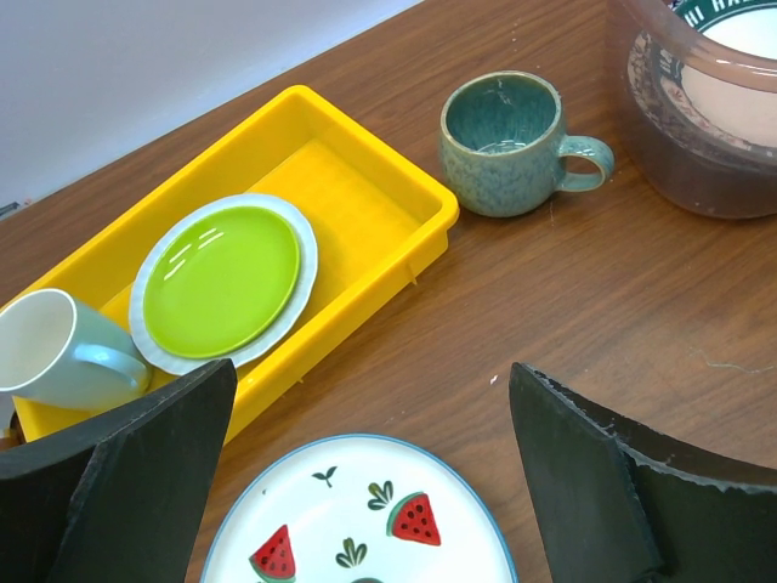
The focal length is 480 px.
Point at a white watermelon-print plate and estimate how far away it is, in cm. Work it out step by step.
Pixel: (355, 509)
Edge pixels: (232, 508), (486, 508)
Span in pixels = 486 - 232 = 254 px
Real span: about 17.5 cm
Distance = focal length * real span / span in pixels = 480 * 17.5 / 254 = 33.1 cm
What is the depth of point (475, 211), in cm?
40.8
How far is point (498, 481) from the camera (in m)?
0.33
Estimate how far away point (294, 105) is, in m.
0.48
